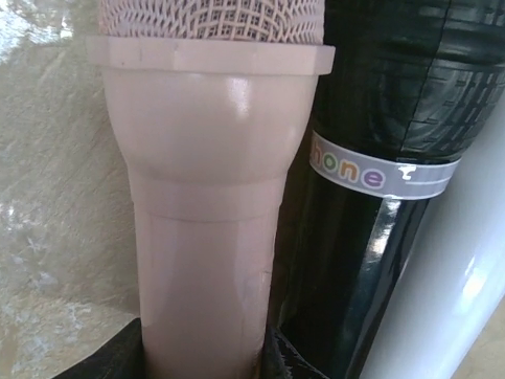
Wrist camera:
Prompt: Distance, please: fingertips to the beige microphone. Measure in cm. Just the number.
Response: 9.1

